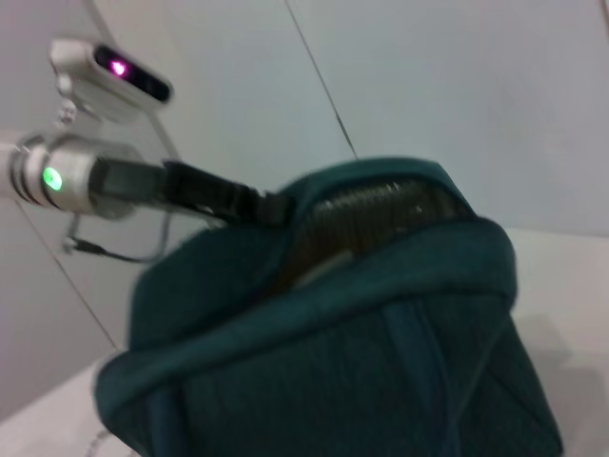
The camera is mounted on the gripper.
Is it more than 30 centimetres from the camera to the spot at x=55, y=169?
Yes.
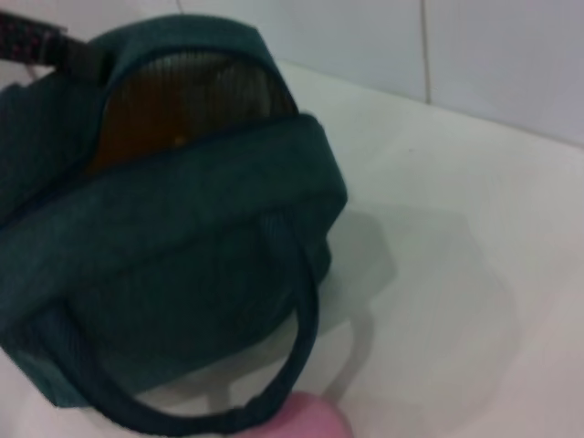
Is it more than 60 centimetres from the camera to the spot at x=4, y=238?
No.
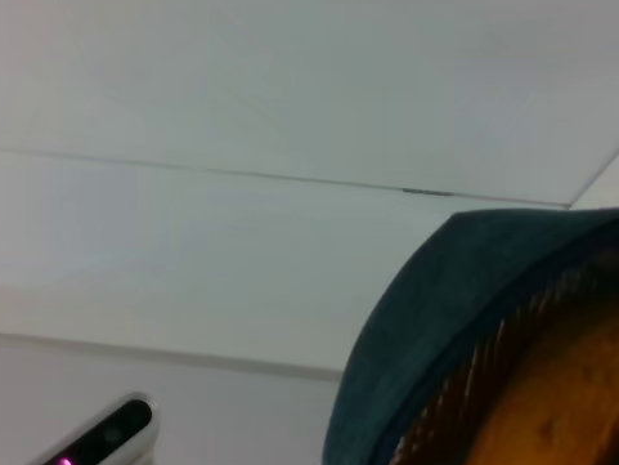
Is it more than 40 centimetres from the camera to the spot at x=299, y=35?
Yes.
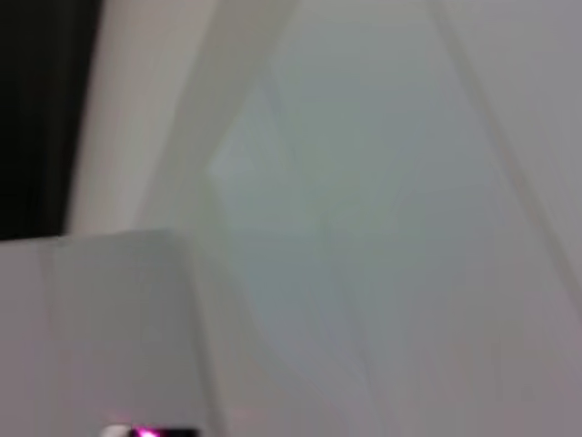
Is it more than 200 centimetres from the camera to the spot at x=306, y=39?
No.
